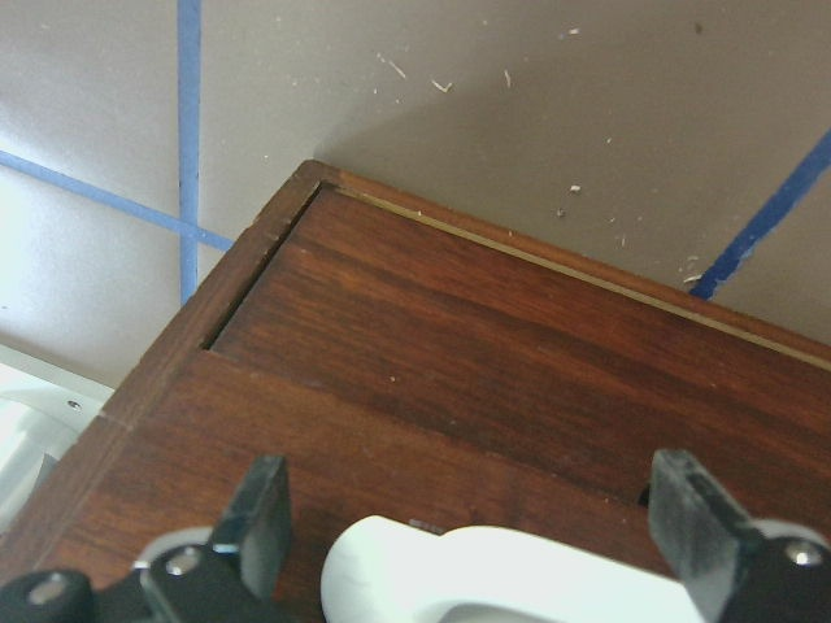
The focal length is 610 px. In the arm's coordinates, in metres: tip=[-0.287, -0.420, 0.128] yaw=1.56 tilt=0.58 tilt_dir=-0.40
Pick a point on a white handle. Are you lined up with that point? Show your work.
White handle: at (492, 571)
Going straight down, the gripper lands at: (534, 197)
Gap right in the image: about 0.010 m (as if seen from straight overhead; perspective puts the point's pixel left of the landing spot)
Gap up in the image: about -0.035 m
Image right, in the arm's axes = (cos(yaw), sin(yaw)) = (cos(1.56), sin(1.56)) = (0.011, 1.000)
Image up, in the arm's axes = (-sin(yaw), cos(yaw)) = (-1.000, 0.011)
Move = gap right * image right + gap up * image up = 0.010 * (0.011, 1.000) + (-0.035) * (-1.000, 0.011) = (0.035, 0.010) m
Goal = tip + move = (-0.287, -0.420) + (0.035, 0.010) = (-0.252, -0.410) m
Distance to move = sqrt(0.035^2 + 0.010^2) = 0.036 m
Lined up (within 0.02 m)? 0.036 >= 0.02, so no
